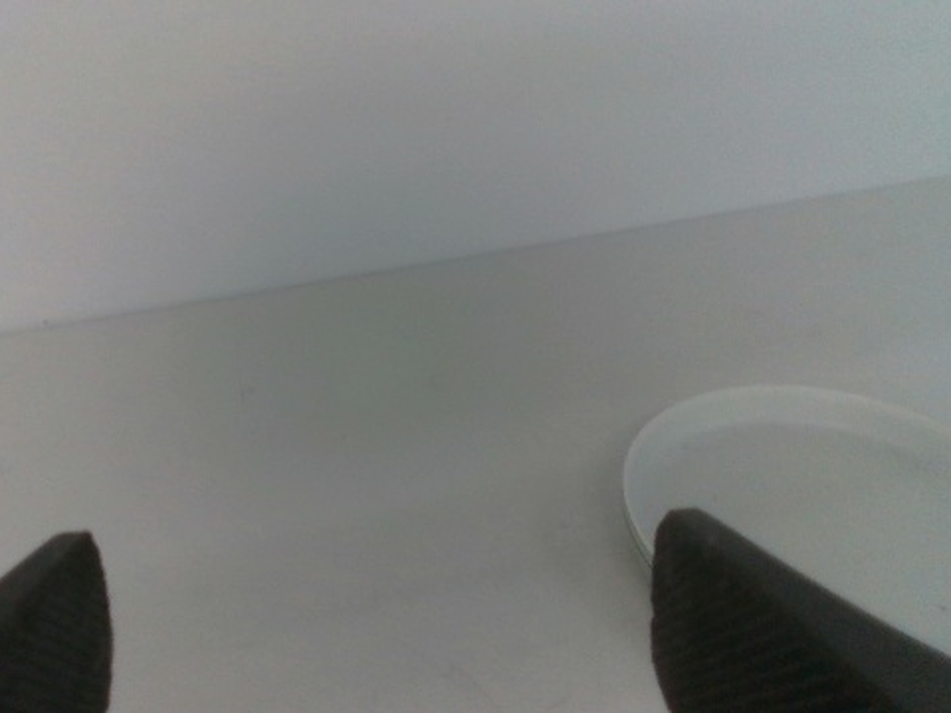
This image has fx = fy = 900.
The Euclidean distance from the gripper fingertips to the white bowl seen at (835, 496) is 0.43 m.
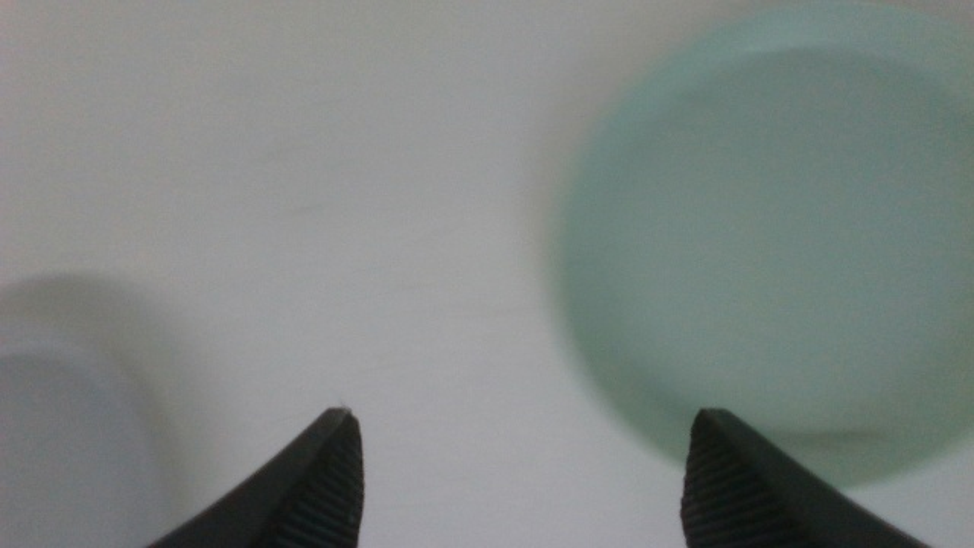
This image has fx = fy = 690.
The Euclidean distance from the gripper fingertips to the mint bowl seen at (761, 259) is 0.19 m.
